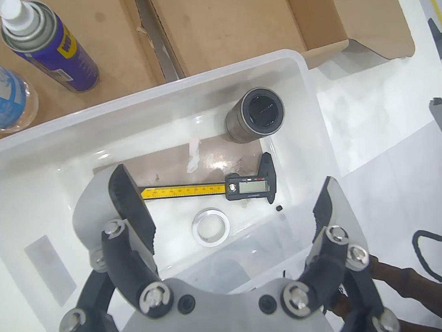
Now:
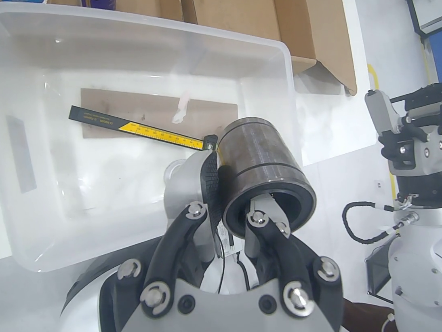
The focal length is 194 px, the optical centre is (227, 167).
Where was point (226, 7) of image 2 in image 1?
[217, 10]
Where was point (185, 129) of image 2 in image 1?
[202, 174]
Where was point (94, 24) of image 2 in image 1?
[65, 132]
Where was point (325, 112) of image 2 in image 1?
[374, 91]
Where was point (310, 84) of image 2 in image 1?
[348, 63]
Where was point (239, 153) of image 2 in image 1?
hidden
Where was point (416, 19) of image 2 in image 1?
out of view
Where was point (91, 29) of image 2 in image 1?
[66, 135]
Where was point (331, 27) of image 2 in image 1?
out of view
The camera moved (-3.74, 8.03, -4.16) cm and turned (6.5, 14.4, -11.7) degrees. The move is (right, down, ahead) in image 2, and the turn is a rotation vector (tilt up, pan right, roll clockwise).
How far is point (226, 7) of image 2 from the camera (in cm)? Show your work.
Match in image 1: (217, 10)
Lens distortion: too large to triangulate
Estimated depth ≈ 31.6 cm
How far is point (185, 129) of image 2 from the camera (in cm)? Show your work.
Match in image 1: (202, 174)
Lens distortion: small
Corrected for the turn = (202, 174) rotated by (-6.5, -14.4, 11.7) degrees = (146, 187)
Disparity in y = 187 − 129 = 58 px
Pixels from centre = 187 − 167 = 20 px
Depth = (focal length × move down − pixels from centre × move ahead) ÷ disparity = (194 × 8.03 − 20 × (-4.16)) ÷ 58 = (1557.82 − (-83.2)) ÷ 58 = 1641.02 ÷ 58 = 28.3 cm
